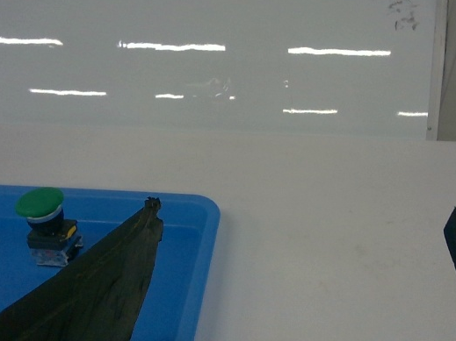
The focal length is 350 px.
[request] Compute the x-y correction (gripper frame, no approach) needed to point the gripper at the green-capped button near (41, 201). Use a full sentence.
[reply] The alignment correction needed for the green-capped button near (41, 201) in the gripper's own frame is 22.4 centimetres to the left and 13.9 centimetres down.
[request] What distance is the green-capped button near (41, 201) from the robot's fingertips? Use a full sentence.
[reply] The separation between the fingertips and the green-capped button near (41, 201) measures 31.3 centimetres.
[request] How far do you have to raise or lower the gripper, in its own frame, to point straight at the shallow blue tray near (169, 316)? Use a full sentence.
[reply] The up/down offset of the shallow blue tray near (169, 316) from the tool axis, in the gripper's frame, is 22.4 centimetres down.
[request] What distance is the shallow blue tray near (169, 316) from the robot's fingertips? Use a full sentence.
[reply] The separation between the fingertips and the shallow blue tray near (169, 316) measures 27.1 centimetres.
